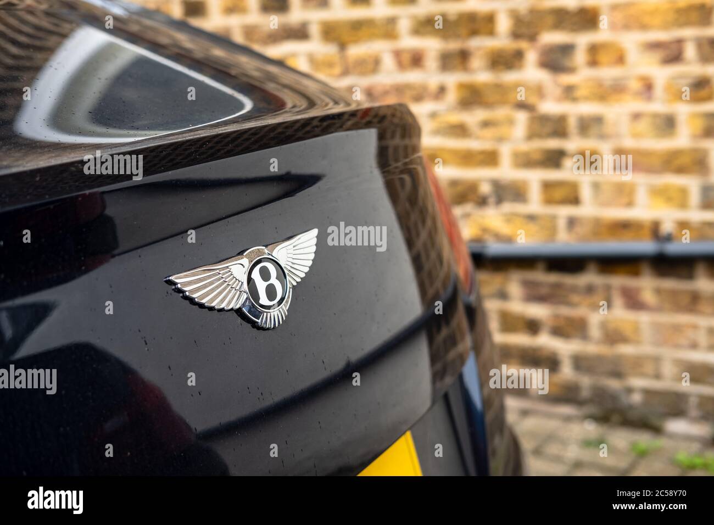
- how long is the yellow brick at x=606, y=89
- Estimated 0.21 meters.
